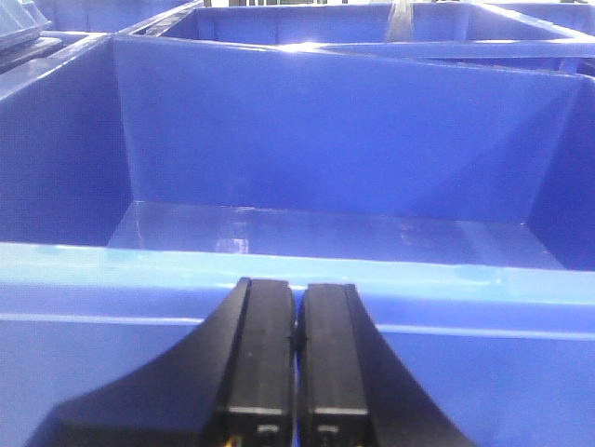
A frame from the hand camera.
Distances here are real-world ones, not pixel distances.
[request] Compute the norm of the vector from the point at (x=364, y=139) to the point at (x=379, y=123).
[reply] Approximately 2.1 centimetres.
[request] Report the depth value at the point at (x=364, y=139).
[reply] Approximately 46.9 centimetres.
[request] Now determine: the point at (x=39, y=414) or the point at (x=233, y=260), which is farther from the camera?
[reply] The point at (x=39, y=414).
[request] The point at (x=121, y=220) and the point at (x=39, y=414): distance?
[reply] Approximately 29.0 centimetres.
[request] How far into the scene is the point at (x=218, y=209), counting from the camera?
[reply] Approximately 50.0 centimetres.
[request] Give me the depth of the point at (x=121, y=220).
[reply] Approximately 47.0 centimetres.
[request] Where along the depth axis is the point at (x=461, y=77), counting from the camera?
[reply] Approximately 43.9 centimetres.
